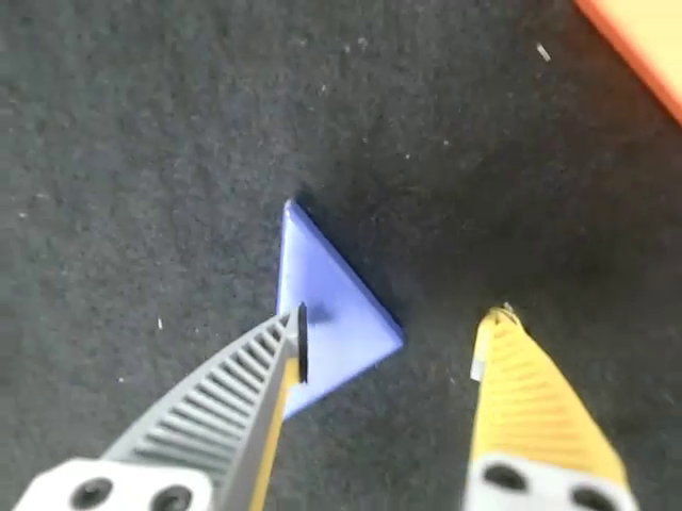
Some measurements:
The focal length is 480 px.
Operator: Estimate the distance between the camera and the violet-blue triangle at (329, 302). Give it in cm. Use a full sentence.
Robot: From the viewpoint of this photo, the violet-blue triangle at (329, 302) is 12.6 cm away.
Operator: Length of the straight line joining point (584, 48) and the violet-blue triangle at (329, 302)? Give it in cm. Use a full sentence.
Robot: A straight line from point (584, 48) to the violet-blue triangle at (329, 302) would be 8.3 cm long.
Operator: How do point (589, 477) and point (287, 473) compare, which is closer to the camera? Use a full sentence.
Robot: Of point (589, 477) and point (287, 473), the one in front from the camera's view is point (589, 477).
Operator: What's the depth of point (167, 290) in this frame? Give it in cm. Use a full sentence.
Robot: In camera coordinates, point (167, 290) has a depth of 13.5 cm.
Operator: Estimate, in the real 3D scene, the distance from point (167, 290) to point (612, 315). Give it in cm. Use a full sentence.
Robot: The 3D distance between point (167, 290) and point (612, 315) comes to 12.0 cm.
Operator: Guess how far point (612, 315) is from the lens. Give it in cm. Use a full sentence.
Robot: The photo places point (612, 315) at a depth of 12.9 cm.
